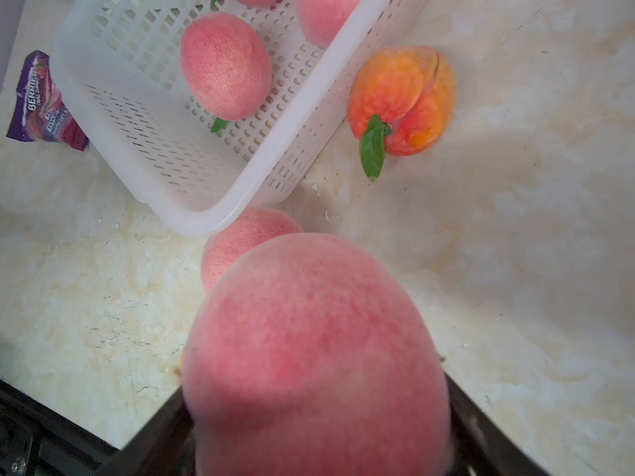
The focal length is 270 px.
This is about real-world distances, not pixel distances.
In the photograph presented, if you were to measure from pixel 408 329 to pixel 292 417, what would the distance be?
0.035 metres

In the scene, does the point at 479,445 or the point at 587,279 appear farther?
the point at 587,279

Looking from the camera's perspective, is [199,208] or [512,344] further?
[512,344]

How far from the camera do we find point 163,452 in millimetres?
76

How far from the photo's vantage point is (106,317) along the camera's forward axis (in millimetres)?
313

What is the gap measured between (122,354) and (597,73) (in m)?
0.486

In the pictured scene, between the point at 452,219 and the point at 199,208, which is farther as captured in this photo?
the point at 452,219

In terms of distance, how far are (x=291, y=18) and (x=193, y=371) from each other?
0.316m

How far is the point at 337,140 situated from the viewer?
9.60 inches

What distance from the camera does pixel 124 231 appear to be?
0.322 m

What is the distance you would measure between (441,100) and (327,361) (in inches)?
6.52

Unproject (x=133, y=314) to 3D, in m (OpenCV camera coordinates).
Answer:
(-0.207, 0.080, 0.300)

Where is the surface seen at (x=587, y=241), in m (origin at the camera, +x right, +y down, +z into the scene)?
(0.176, 0.002, 0.177)

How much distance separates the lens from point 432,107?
165mm

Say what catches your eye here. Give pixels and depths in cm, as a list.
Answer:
- orange peach (399, 99): 16.5 cm
- basket (230, 214): 14.7 cm
- held pink peach (312, 350): 6.3 cm

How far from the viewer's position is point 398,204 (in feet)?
0.716

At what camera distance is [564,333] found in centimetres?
17.5

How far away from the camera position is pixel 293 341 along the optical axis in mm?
64
